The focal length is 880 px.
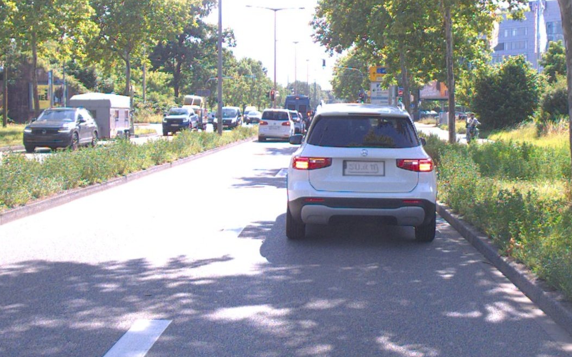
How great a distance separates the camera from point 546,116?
147 ft

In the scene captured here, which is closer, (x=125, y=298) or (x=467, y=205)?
(x=125, y=298)

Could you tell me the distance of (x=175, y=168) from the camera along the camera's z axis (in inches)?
933

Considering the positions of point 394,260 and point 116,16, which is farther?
point 116,16

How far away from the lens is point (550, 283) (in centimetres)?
728

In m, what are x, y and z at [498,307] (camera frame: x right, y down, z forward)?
(1.72, 0.99, 7.04)

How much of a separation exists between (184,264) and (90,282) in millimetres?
1182

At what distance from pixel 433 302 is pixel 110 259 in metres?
3.65

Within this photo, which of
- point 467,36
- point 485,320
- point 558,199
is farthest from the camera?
point 467,36

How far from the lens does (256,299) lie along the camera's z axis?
24.3 feet

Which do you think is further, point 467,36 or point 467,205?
point 467,36

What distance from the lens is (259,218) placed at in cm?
1289

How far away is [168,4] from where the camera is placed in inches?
2312

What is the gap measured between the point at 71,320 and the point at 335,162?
4.13 meters

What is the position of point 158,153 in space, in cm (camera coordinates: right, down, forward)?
(-327, -63, 2282)

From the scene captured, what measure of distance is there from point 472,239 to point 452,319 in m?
4.29

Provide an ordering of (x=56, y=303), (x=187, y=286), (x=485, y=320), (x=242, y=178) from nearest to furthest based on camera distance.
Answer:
(x=485, y=320) < (x=56, y=303) < (x=187, y=286) < (x=242, y=178)

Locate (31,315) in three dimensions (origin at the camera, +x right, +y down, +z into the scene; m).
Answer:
(-1.90, 0.97, 6.85)

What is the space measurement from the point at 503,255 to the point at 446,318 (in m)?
2.47

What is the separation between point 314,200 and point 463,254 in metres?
1.77

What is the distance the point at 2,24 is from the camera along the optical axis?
39.5 metres

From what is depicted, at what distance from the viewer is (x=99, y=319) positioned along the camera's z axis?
21.8 ft

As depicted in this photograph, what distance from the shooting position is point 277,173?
22.4 meters
